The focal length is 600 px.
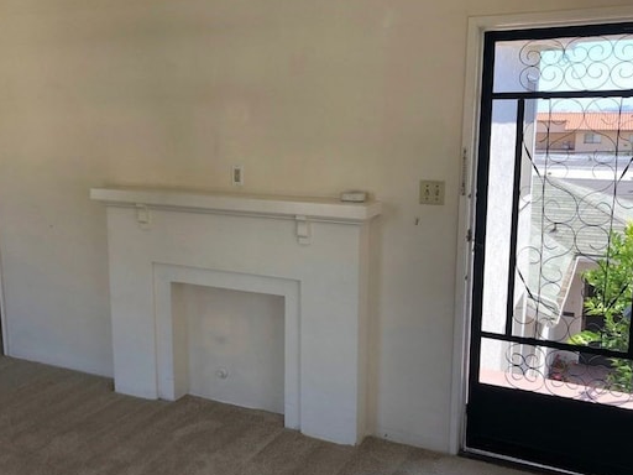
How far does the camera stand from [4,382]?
3.45m

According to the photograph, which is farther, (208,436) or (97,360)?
(97,360)

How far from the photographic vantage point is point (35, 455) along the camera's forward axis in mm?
2702

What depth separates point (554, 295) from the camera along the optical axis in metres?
2.60

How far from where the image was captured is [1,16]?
3422mm

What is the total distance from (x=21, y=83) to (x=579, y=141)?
3.03 m

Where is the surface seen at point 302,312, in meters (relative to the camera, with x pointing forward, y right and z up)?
(2.85, -0.07, -0.36)

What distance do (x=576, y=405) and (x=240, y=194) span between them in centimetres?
181

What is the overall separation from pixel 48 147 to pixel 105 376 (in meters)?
1.40

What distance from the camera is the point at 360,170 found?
272 centimetres

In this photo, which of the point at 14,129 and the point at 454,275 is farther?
the point at 14,129

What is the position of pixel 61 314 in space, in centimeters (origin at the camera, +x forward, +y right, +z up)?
(364, -157, -47)

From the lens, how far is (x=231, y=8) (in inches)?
112

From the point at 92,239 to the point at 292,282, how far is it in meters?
1.34

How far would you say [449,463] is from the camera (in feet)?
8.90

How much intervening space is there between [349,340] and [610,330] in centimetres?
110

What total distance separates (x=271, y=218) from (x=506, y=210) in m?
1.06

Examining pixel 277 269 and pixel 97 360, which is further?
pixel 97 360

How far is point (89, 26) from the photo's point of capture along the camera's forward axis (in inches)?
126

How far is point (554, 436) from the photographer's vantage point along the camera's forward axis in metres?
2.70

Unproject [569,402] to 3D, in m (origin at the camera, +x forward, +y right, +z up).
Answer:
(2.65, 1.11, -0.72)
